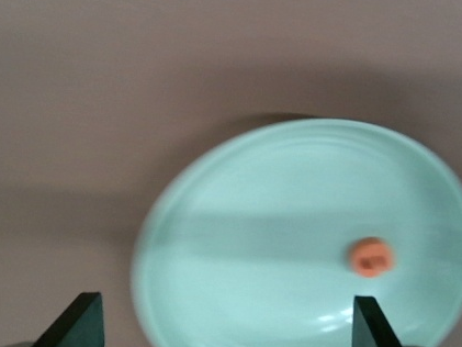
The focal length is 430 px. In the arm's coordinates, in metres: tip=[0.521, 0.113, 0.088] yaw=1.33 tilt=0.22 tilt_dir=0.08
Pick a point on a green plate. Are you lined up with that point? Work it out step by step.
Green plate: at (268, 247)
Going straight down, the gripper lands at: (228, 204)
Error right in the image ≈ 0.023 m
Error up in the image ≈ -0.031 m
Image right, in the arm's axes = (cos(yaw), sin(yaw)) = (cos(1.33), sin(1.33)) = (0.238, 0.971)
Image up, in the arm's axes = (-sin(yaw), cos(yaw)) = (-0.971, 0.238)
Move = error right × image right + error up × image up = 0.023 × (0.238, 0.971) + (-0.031) × (-0.971, 0.238) = (0.036, 0.015) m
New position = tip + move = (0.521, 0.113) + (0.036, 0.015) = (0.557, 0.128) m
Length of the move = √(0.036² + 0.015²) = 0.039 m
Lined up (within 0.02 m)? 0.039 ≥ 0.02, so no
